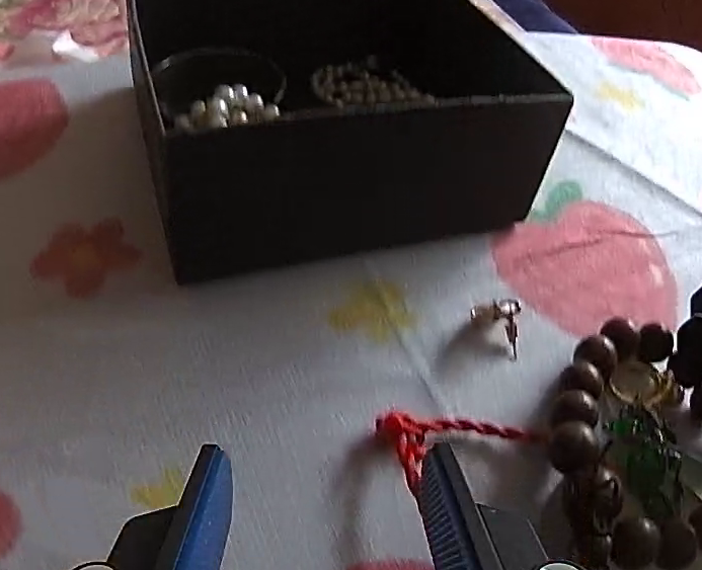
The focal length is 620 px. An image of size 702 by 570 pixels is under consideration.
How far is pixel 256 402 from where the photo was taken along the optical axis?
162mm

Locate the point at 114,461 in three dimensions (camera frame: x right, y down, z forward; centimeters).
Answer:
(-5.9, 4.4, 14.4)

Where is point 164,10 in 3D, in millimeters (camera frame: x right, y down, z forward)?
(-76, -114, 231)

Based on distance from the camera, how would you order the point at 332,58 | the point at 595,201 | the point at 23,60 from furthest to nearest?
the point at 23,60 → the point at 332,58 → the point at 595,201

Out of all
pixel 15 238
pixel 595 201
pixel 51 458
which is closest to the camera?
pixel 51 458

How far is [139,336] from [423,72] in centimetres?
16.6

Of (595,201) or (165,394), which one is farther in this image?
(595,201)

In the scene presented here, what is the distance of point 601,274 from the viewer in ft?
0.70

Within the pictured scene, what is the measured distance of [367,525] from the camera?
5.62 inches

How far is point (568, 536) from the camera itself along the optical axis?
145mm

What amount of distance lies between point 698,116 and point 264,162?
28.4 centimetres

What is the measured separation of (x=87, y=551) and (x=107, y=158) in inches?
5.81

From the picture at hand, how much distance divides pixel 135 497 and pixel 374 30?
222 mm

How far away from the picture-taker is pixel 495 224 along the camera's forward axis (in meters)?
0.22

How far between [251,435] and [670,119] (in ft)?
0.93

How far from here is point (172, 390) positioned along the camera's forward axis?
16.0 cm

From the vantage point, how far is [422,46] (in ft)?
0.84

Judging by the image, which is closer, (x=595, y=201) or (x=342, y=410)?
(x=342, y=410)

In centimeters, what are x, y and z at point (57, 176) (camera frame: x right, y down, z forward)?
(-10.8, -4.1, 21.1)

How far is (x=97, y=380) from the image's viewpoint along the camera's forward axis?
0.16 meters

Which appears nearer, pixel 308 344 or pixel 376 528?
pixel 376 528

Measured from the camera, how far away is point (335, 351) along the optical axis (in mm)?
176

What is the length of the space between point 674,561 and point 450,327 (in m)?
0.10
